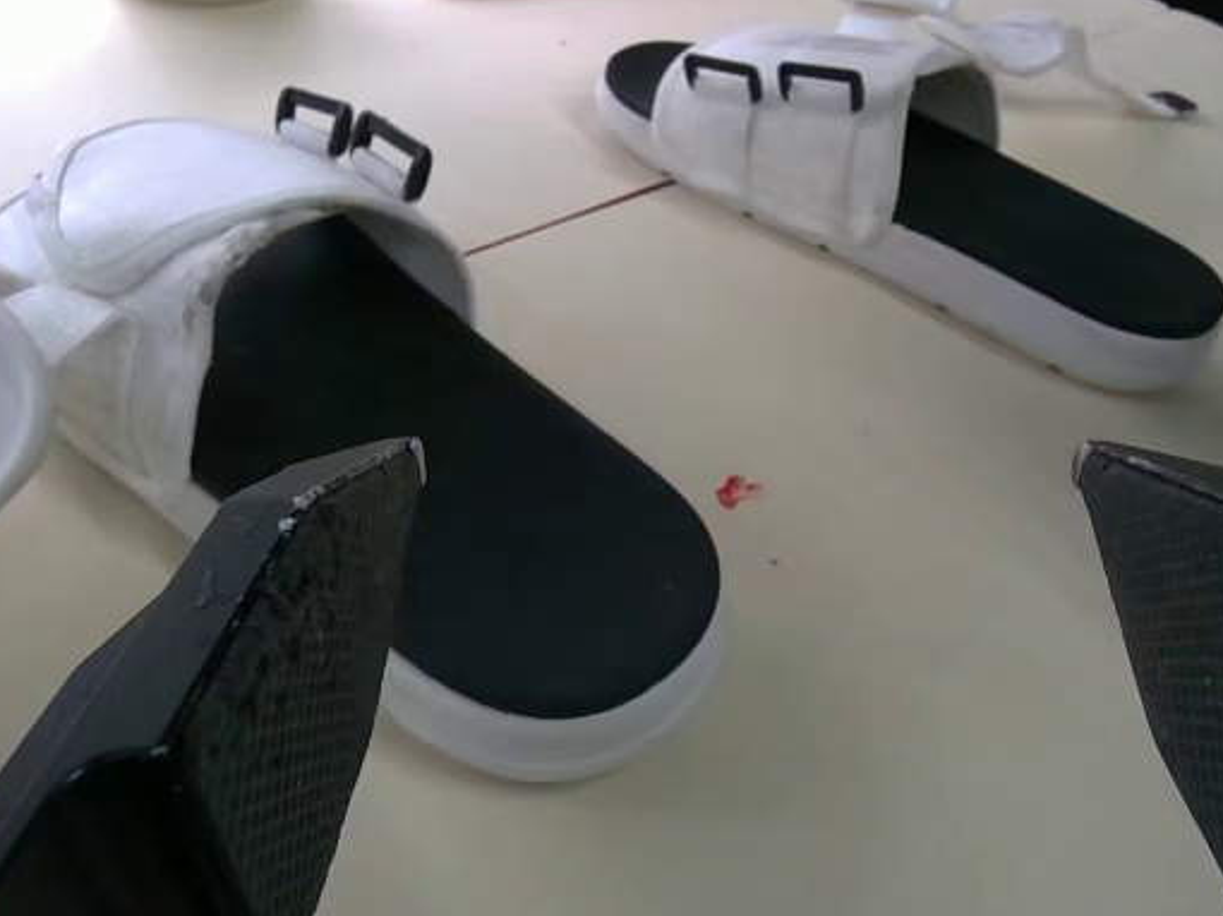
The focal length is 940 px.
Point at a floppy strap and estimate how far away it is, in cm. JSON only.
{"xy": [782, 121], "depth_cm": 32.9}
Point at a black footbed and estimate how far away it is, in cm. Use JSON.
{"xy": [562, 576], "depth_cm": 19.9}
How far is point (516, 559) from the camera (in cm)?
20.1
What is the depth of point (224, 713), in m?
0.06
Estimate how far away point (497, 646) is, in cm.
18.2
